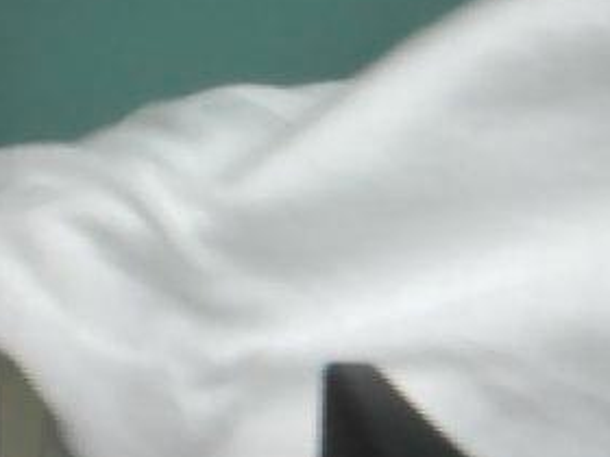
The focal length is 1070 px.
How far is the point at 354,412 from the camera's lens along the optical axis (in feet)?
0.35

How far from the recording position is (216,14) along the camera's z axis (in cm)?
23.4

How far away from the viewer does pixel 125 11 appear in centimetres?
23.0

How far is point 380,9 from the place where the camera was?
0.24 m

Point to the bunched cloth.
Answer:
(338, 342)

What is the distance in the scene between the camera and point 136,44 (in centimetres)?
22.9

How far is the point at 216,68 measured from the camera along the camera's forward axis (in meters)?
0.23
